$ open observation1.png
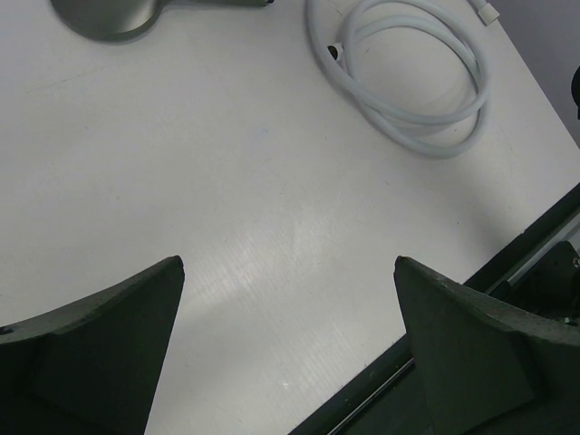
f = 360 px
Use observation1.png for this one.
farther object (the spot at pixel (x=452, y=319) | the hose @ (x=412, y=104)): the hose @ (x=412, y=104)
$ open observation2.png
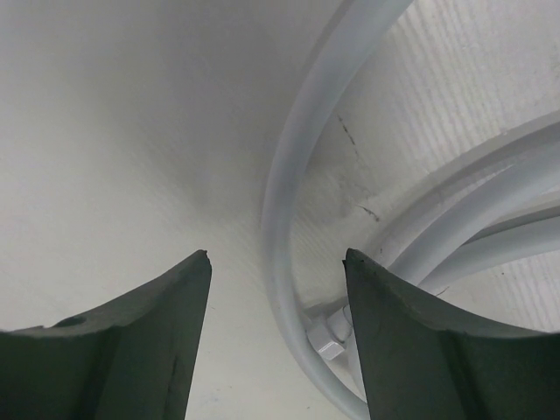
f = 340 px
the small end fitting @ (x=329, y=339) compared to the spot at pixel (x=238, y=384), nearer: the small end fitting @ (x=329, y=339)
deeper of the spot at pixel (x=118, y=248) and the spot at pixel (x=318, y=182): the spot at pixel (x=118, y=248)
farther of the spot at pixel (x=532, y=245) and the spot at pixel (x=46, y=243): the spot at pixel (x=46, y=243)
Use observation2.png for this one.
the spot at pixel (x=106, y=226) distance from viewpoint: 7.2 inches
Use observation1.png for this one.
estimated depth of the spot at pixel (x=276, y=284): 15.6 inches
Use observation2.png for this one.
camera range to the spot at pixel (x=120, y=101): 5.6 inches
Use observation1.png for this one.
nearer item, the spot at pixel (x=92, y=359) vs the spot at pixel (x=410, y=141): the spot at pixel (x=92, y=359)
